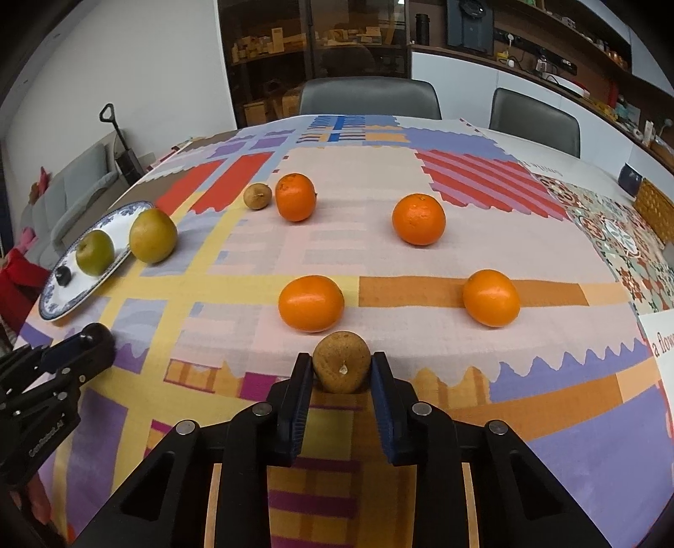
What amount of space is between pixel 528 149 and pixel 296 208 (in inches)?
21.93

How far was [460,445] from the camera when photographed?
2.38 inches

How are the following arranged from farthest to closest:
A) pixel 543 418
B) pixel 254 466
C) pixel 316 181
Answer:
pixel 316 181, pixel 543 418, pixel 254 466

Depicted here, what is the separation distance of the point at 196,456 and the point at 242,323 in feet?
0.34

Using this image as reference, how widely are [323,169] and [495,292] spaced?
0.804 ft

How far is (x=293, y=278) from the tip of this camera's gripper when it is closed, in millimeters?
70

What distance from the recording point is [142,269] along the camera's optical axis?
0.19 metres

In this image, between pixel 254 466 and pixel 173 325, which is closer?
pixel 254 466

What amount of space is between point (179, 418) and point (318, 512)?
87mm

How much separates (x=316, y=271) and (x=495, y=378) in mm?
130

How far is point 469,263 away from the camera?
0.17 metres

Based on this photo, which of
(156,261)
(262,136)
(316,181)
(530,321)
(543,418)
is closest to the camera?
(543,418)

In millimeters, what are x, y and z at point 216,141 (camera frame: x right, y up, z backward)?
(-289, 346, -480)

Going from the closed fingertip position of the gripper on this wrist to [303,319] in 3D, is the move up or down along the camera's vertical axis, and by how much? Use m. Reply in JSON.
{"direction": "up", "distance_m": 0.022}

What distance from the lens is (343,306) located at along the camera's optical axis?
134 millimetres

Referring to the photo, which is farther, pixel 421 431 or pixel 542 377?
pixel 542 377

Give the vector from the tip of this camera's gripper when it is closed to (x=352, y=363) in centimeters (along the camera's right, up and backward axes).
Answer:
(0.3, 0.7, 2.8)

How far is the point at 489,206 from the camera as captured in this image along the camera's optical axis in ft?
0.74

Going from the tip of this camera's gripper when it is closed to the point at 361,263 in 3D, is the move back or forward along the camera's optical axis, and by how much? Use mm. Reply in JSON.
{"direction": "forward", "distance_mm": 48}

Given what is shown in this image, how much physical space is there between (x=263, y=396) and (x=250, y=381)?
0.038 ft

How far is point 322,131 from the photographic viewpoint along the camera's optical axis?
41.8 centimetres

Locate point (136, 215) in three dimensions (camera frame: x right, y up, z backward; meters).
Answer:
(-0.275, 0.101, -0.258)

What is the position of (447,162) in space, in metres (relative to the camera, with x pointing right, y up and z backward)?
(0.145, 0.174, -0.301)

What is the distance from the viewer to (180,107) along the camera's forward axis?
1.12 meters

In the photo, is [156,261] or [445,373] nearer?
[445,373]

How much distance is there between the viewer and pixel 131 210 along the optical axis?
26.7cm

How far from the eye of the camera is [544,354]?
0.395 ft
